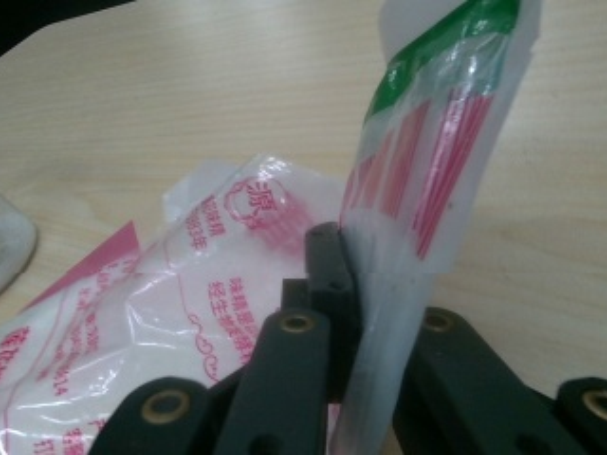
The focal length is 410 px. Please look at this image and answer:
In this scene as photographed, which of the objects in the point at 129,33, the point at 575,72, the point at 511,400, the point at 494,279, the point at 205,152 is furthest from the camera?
the point at 129,33

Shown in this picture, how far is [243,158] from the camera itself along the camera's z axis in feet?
0.717

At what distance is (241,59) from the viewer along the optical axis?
30.1cm

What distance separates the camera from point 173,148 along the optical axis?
0.249m

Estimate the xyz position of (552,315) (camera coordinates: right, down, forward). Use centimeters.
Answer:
(7.2, 2.6, 11.9)

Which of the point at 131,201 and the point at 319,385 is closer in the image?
the point at 319,385

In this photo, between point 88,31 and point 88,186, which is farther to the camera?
point 88,31

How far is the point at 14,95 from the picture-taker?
1.402 ft

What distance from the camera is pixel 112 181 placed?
0.813ft

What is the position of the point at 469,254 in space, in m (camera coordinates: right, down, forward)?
(0.056, 0.009, 0.140)

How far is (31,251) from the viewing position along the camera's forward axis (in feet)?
0.729

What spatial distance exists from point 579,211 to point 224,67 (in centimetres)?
25.1

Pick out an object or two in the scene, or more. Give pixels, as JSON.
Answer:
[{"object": "small clear packet", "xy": [418, 171]}]

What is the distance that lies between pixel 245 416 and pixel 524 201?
0.132 m

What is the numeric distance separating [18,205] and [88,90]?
0.476 ft

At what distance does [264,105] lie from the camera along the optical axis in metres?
0.248

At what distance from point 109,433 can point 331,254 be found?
0.055 m

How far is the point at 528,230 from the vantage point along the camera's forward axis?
0.139 m
